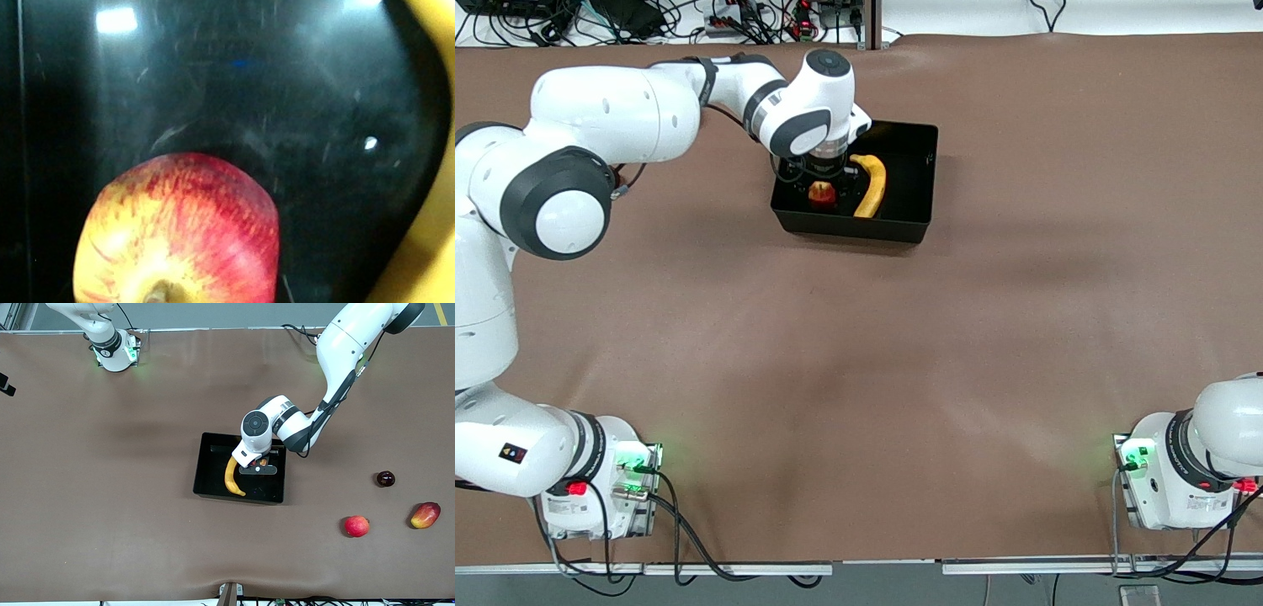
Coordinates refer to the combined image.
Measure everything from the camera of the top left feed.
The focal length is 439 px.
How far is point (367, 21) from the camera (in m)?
0.169
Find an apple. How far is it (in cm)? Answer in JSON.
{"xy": [176, 269], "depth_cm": 12.2}
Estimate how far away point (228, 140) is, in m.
0.185
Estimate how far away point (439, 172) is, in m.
0.167
